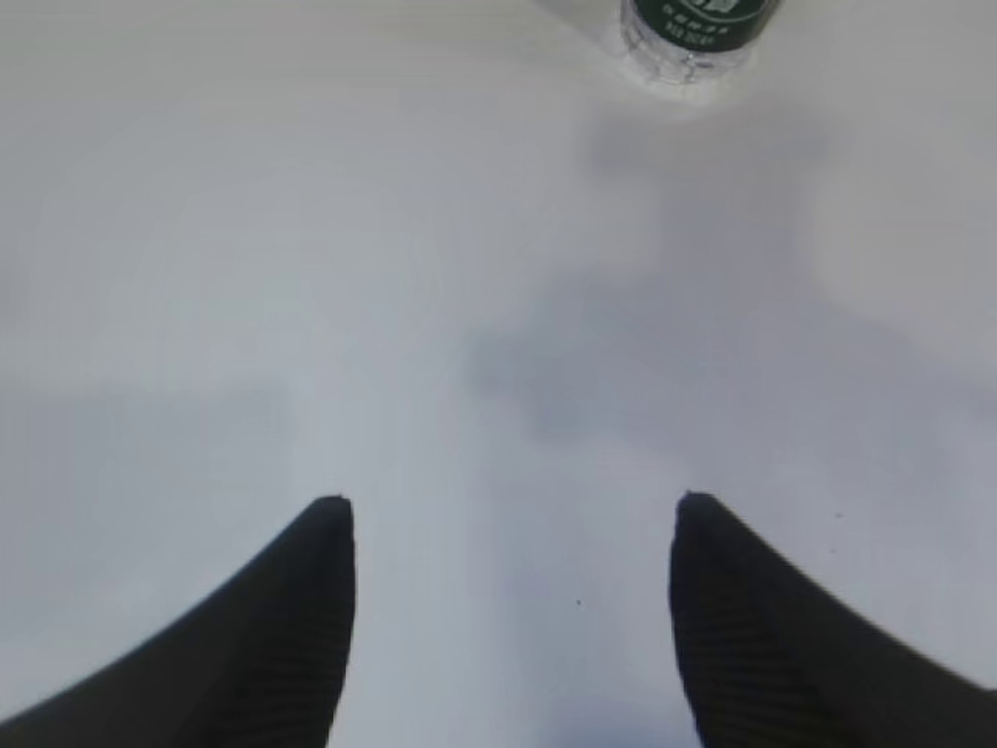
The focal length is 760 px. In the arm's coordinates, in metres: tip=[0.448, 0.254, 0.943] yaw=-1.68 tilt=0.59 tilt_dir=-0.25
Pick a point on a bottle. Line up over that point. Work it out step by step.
Bottle: at (683, 42)
Spot straight below the gripper: (461, 529)
Gap right in the image ≈ 0.081 m
Gap up in the image ≈ 0.187 m
Image right, in the arm's axes = (cos(yaw), sin(yaw)) = (cos(-1.68), sin(-1.68)) = (-0.109, -0.994)
Image up, in the arm's axes = (-sin(yaw), cos(yaw)) = (0.994, -0.109)
Move = gap right × image right + gap up × image up = 0.081 × (-0.109, -0.994) + 0.187 × (0.994, -0.109) = (0.177, -0.101) m
Goal = tip + move = (0.448, 0.254) + (0.177, -0.101) = (0.625, 0.153) m
Length of the move = √(0.177² + (-0.101)²) = 0.204 m
Already lined up (within 0.02 m)? 0.204 ≥ 0.02, so no
